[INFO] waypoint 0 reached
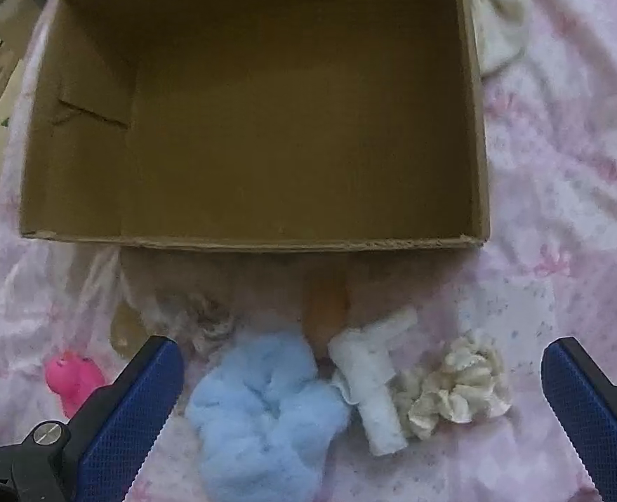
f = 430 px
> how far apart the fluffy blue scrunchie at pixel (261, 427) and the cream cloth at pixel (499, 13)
31.6 centimetres
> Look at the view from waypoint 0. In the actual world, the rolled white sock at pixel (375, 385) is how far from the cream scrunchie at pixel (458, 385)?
3.8 centimetres
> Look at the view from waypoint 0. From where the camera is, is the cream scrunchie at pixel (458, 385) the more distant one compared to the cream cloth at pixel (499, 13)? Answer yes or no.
No
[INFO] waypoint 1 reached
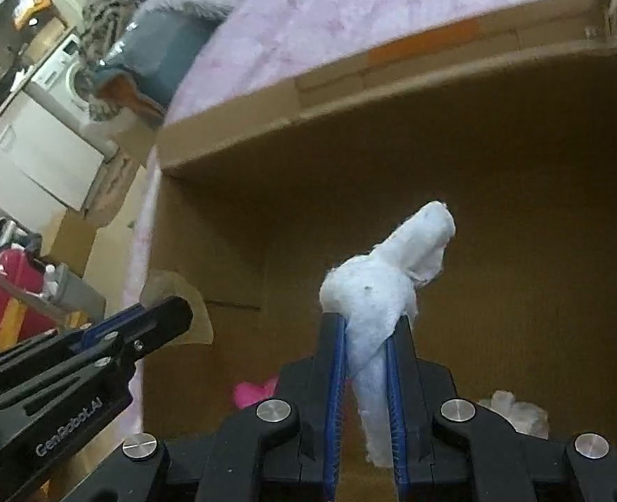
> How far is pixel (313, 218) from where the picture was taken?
31.9 centimetres
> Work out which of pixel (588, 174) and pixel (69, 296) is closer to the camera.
Pixel (588, 174)
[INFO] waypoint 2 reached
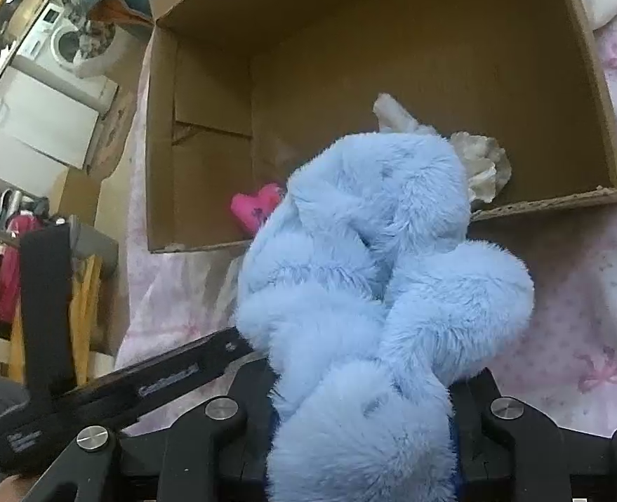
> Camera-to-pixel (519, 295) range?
8.3 centimetres
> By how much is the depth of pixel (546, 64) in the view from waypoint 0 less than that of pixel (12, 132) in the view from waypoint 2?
182.4 centimetres
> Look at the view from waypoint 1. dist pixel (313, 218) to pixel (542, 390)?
19.7 centimetres
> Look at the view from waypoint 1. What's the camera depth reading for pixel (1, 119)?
202.6 centimetres
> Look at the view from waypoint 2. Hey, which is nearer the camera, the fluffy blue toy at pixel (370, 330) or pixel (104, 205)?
The fluffy blue toy at pixel (370, 330)
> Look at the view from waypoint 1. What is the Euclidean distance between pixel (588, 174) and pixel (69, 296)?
170.7 centimetres
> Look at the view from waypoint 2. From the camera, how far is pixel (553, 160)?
20.1 centimetres
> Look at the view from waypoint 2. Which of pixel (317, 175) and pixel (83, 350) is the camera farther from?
Pixel (83, 350)
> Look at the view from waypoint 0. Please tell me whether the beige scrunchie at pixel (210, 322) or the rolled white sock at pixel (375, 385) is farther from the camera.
The beige scrunchie
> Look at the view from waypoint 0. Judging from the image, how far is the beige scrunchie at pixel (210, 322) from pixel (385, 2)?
24.0 centimetres
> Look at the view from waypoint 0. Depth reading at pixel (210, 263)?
28.8 centimetres
